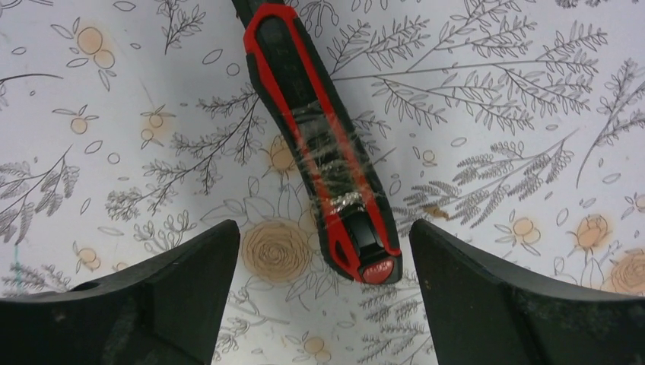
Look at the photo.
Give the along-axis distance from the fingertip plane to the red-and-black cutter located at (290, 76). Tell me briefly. 4.7 centimeters.
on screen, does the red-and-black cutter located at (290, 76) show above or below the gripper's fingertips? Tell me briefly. The red-and-black cutter located at (290, 76) appears above the gripper's fingertips in the frame.
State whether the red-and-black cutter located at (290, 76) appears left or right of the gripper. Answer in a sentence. I'd say left.
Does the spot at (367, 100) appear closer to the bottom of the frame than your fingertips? No.
